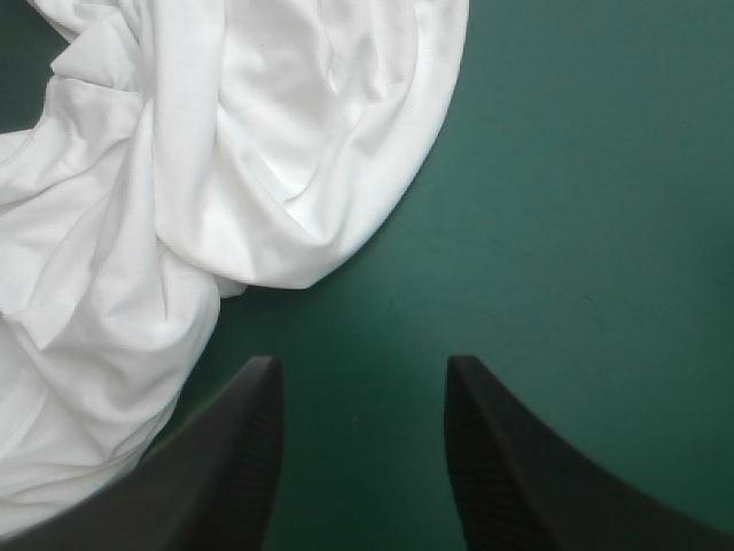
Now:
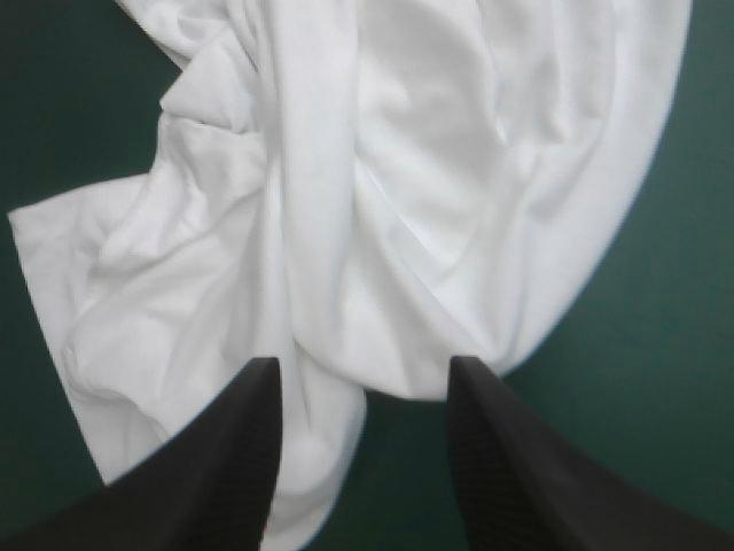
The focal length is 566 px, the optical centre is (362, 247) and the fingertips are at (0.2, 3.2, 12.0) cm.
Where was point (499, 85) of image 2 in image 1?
[330, 51]
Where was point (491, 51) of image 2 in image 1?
[326, 29]
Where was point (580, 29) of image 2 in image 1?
[391, 21]
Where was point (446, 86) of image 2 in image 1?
[292, 53]
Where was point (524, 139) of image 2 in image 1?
[352, 98]
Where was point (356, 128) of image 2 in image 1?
[220, 83]
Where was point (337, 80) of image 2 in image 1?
[206, 42]
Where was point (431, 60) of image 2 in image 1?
[281, 34]
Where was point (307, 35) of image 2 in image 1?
[183, 9]
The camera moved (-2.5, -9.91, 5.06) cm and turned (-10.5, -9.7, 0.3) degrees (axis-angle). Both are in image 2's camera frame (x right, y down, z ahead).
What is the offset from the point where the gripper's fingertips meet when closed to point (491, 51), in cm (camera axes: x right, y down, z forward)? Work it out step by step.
Same point in image 1: (326, 29)
Lens distortion: small
With the camera's turn undone = (326, 29) rotated by (10.5, 9.7, -0.3) degrees = (422, -102)
Parallax in y = -102 - 51 = -153 px
Pixels from centre = -102 - 247 = -349 px
Depth = (focal length · move down - pixels from centre · move ahead) / parallax = (566 · (-9.91) - (-349) · 5.06) / (-153) = (-5609.06 - (-1765.94)) / (-153) = -3843.12 / (-153) = 25.1 cm
Right of the camera = (x - centre x) · depth / focal length = (491 - 362) · 25.1 / 566 = 5.7 cm
Down from the camera = (y - centre y) · depth / focal length = (51 - 247) · 25.1 / 566 = -8.7 cm
Offset = (right, down, depth) - fingertips = (5.7, -8.7, 25.1) - (0.2, 3.2, 12.0) = (5.5, -11.9, 13.1) cm
Would the fingertips close on that exact spot? no
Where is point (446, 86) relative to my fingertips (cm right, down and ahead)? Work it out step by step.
Same point in image 1: (292, 53)
Lens distortion: small
With the camera's turn undone = (292, 53) rotated by (10.5, 9.7, -0.3) degrees = (385, -70)
Parallax in y = -70 - 86 = -156 px
Pixels from centre = -70 - 247 = -317 px
Depth = (focal length · move down - pixels from centre · move ahead) / parallax = (566 · (-9.91) - (-317) · 5.06) / (-156) = (-5609.06 - (-1604.02)) / (-156) = -4005.04 / (-156) = 25.7 cm
Right of the camera = (x - centre x) · depth / focal length = (446 - 362) · 25.7 / 566 = 3.8 cm
Down from the camera = (y - centre y) · depth / focal length = (86 - 247) · 25.7 / 566 = -7.3 cm
Offset = (right, down, depth) - fingertips = (3.8, -7.3, 25.7) - (0.2, 3.2, 12.0) = (3.6, -10.5, 13.7) cm
Would the fingertips close on that exact spot? no
